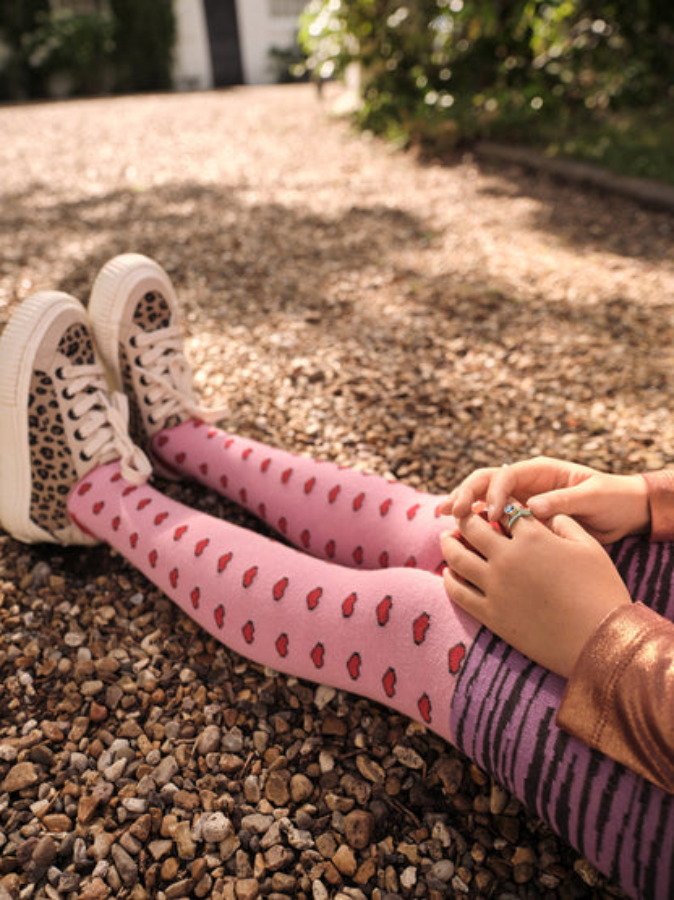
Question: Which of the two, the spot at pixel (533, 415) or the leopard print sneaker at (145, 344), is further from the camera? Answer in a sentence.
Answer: Of the spot at pixel (533, 415) and the leopard print sneaker at (145, 344), the more remote from the camera is the spot at pixel (533, 415).

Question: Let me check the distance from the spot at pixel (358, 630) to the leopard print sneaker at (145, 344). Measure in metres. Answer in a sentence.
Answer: The direct distance between the spot at pixel (358, 630) and the leopard print sneaker at (145, 344) works out to 0.333 meters.

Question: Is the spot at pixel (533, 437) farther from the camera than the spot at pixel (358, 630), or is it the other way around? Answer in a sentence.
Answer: Checking the spot at pixel (533, 437) against the spot at pixel (358, 630), the farther from the camera turns out to be the spot at pixel (533, 437).

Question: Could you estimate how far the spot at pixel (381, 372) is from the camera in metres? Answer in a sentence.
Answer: The range from the camera to the spot at pixel (381, 372) is 0.940 meters.

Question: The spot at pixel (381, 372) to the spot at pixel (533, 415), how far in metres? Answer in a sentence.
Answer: A straight line from the spot at pixel (381, 372) to the spot at pixel (533, 415) would be 0.179 meters long.

